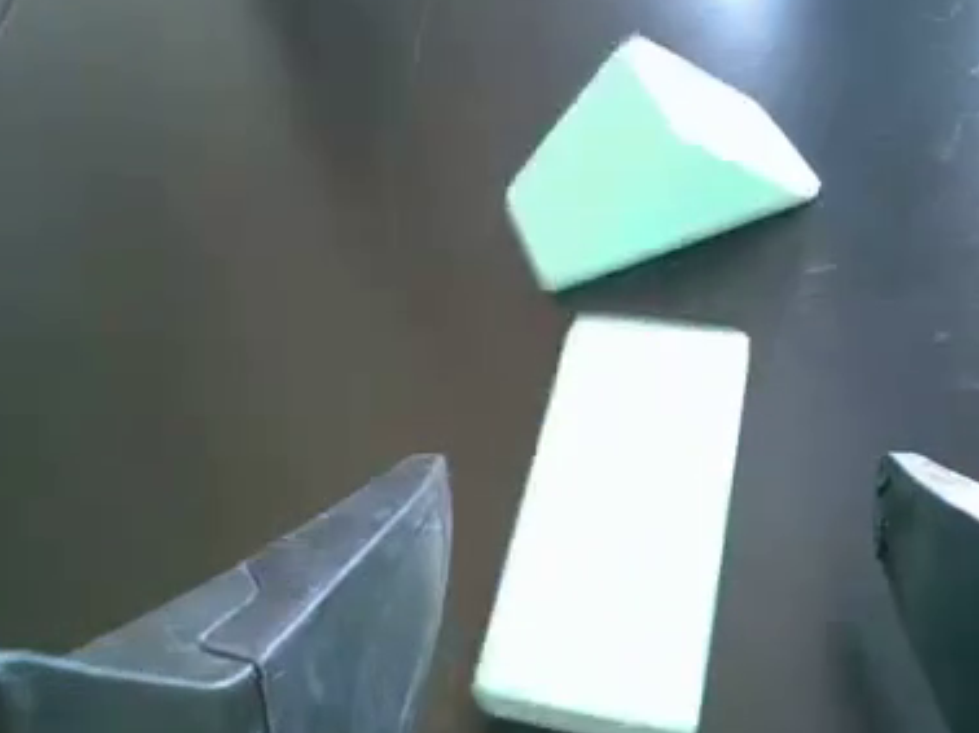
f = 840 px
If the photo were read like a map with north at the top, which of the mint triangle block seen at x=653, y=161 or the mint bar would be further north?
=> the mint triangle block
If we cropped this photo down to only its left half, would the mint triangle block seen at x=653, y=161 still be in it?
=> no
